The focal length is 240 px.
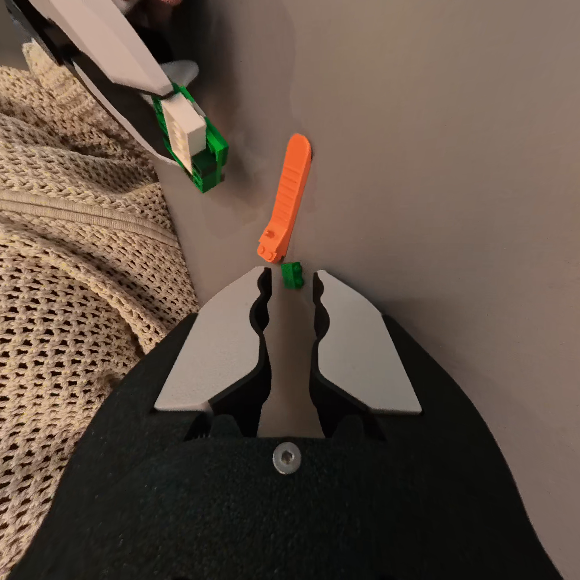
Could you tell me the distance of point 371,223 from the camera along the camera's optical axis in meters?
0.12

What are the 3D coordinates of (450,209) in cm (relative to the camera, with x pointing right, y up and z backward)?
(6.3, 3.2, -9.6)

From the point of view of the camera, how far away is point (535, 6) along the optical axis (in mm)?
69

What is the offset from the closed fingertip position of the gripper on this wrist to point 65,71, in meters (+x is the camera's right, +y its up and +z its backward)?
(-0.227, 0.211, -0.102)

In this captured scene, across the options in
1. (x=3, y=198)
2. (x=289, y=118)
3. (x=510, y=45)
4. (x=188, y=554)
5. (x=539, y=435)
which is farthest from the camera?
(x=3, y=198)

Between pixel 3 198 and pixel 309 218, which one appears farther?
pixel 3 198

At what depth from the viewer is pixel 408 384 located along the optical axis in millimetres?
68

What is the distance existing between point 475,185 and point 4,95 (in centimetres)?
42.1

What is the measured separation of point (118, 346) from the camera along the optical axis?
0.21 metres

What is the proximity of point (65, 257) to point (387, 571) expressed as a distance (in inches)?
9.76

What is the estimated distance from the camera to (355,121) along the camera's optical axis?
11.1 cm

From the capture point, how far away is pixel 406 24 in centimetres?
9.0

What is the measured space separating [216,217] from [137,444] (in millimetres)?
182

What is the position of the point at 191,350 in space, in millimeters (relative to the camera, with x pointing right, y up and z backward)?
(-32, -19, -78)

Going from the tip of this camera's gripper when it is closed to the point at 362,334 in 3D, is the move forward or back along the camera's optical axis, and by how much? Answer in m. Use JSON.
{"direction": "back", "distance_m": 0.059}

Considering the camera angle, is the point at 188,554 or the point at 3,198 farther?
the point at 3,198

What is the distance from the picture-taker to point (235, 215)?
0.19 metres

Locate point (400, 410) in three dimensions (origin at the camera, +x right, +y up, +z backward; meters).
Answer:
(0.028, -0.031, -0.062)

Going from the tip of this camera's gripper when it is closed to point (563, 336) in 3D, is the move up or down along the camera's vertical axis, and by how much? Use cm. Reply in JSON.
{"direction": "down", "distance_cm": 2.6}

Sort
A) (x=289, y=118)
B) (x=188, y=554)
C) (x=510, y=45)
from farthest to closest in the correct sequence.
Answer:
(x=289, y=118) > (x=510, y=45) > (x=188, y=554)

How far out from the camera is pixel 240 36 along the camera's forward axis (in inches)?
5.55

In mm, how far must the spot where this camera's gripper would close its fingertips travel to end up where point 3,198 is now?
232

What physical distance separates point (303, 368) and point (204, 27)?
23.9cm

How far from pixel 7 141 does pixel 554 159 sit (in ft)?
1.18

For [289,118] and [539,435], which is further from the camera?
[289,118]

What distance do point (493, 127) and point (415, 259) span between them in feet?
0.17

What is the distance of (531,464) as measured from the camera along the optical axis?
0.326ft
